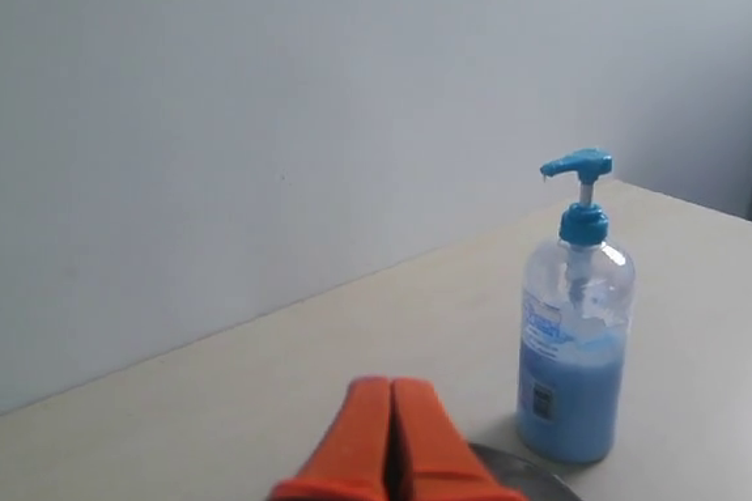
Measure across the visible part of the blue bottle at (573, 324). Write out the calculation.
True span: about 26.1 cm
Opposite edges: (558, 461), (594, 149)
Span in pixels = sqrt((594 - 558)^2 + (461 - 149)^2) = 314 px
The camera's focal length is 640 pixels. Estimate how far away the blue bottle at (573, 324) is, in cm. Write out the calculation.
Depth = focal length * true span / span in pixels = 640 * 26.1 / 314 = 53.2 cm
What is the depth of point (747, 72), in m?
1.224
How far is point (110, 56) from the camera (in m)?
0.570
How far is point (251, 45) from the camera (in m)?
0.638
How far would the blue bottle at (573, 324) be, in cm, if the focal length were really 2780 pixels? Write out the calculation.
Depth = focal length * true span / span in pixels = 2780 * 26.1 / 314 = 231.1 cm
